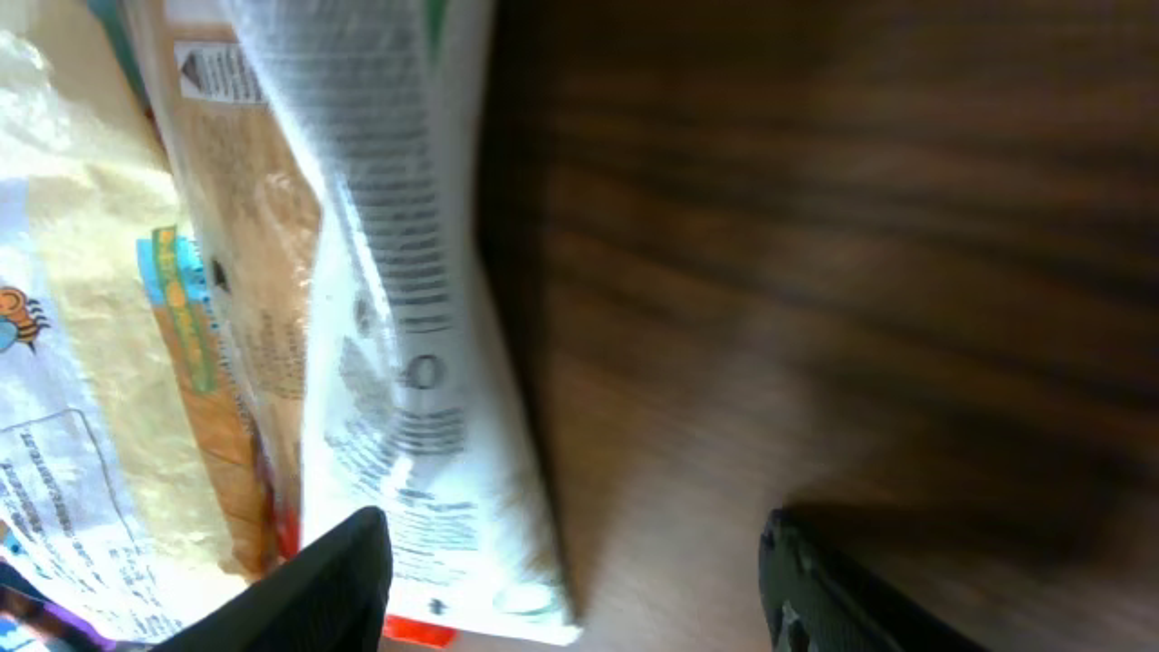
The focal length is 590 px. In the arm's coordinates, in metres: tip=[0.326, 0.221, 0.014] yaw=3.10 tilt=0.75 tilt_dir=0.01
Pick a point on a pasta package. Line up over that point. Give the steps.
Pasta package: pixel (131, 488)
Where the gripper would land: (660, 468)
Error right in the image ≈ -0.123 m
Error up in the image ≈ -0.036 m
Image right, in the arm's axes = (cos(yaw), sin(yaw)) = (cos(3.10), sin(3.10)) = (-0.999, 0.042)
Image up, in the arm's axes = (-sin(yaw), cos(yaw)) = (-0.042, -0.999)
Move = error right × image right + error up × image up = -0.123 × (-0.999, 0.042) + (-0.036) × (-0.042, -0.999) = (0.124, 0.031) m
Target = tip + move = (0.326, 0.221) + (0.124, 0.031) = (0.450, 0.252) m
Length of the move = √(0.124² + 0.031²) = 0.128 m
Already lined up (within 0.02 m)? 0.128 ≥ 0.02, so no
